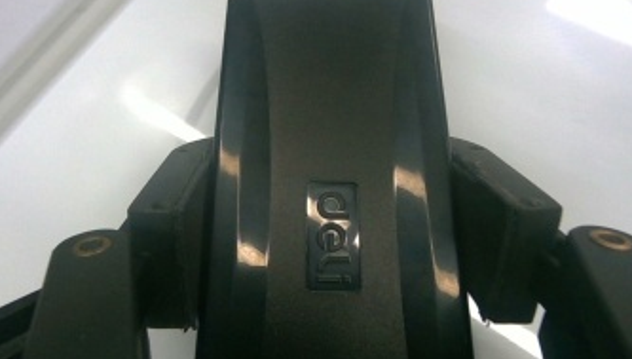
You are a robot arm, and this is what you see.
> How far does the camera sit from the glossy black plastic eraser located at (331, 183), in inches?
Approximately 3.1 in
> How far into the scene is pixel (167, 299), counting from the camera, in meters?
Approximately 0.071 m
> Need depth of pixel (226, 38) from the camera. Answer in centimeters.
Approximately 9.3 cm
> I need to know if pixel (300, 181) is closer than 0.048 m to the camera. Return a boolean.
False
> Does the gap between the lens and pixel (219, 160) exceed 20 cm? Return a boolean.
False
